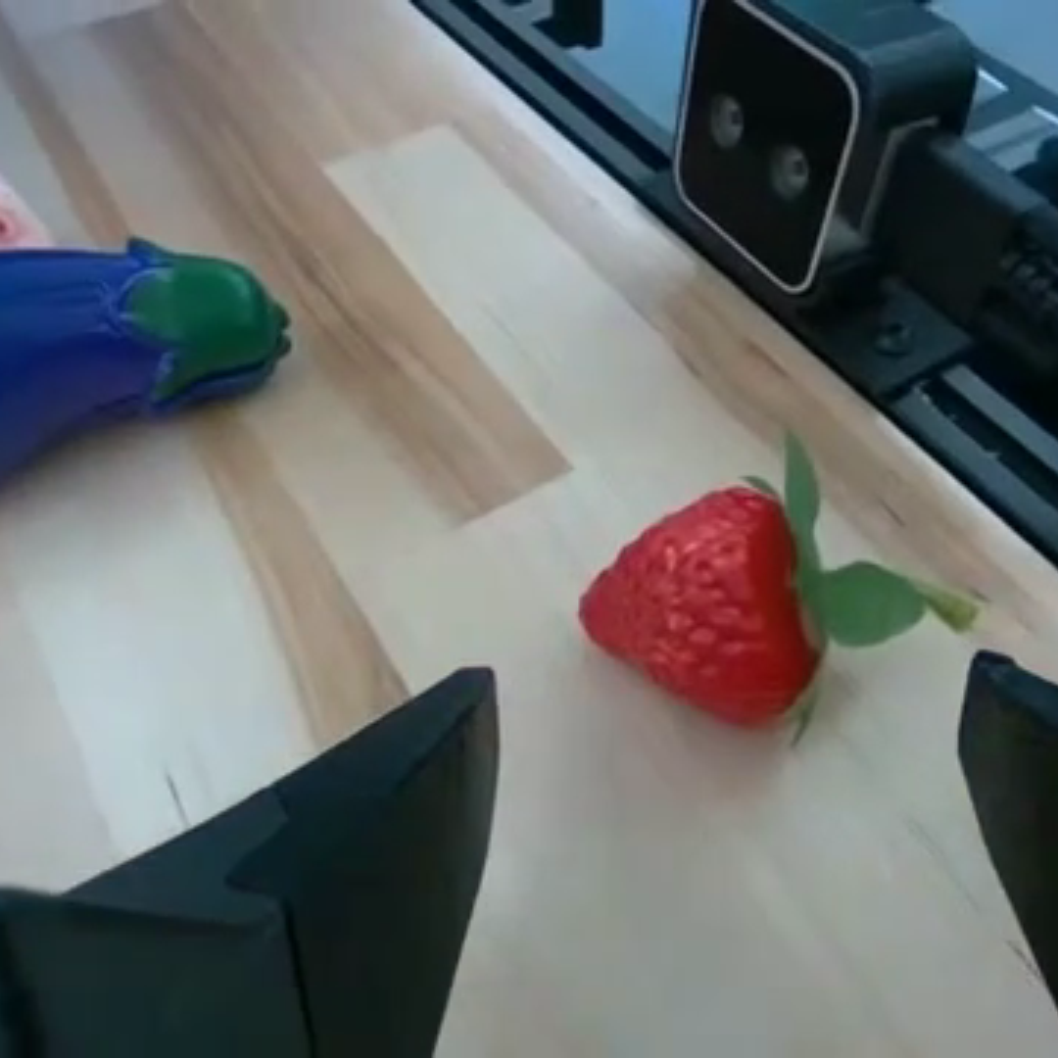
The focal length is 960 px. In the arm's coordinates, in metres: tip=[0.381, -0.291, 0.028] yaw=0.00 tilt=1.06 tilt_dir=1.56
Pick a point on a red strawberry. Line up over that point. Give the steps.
Red strawberry: at (709, 601)
Spot straight below the gripper: (703, 827)
Offset right in the picture ≈ 0.000 m
Offset up in the picture ≈ 0.021 m
Picture right, in the arm's axes = (cos(yaw), sin(yaw)) = (cos(0.00), sin(0.00)) = (1.000, 0.000)
Picture up, in the arm's axes = (-sin(yaw), cos(yaw)) = (0.000, 1.000)
Move = offset right × picture right + offset up × picture up = 0.000 × (1.000, 0.000) + 0.021 × (0.000, 1.000) = (0.000, 0.021) m
Target = tip + move = (0.381, -0.291) + (0.000, 0.021) = (0.381, -0.270) m
Length of the move = √(0.000² + 0.021²) = 0.021 m
Lined up before moving (within 0.02 m)? 0.021 ≥ 0.02, so no
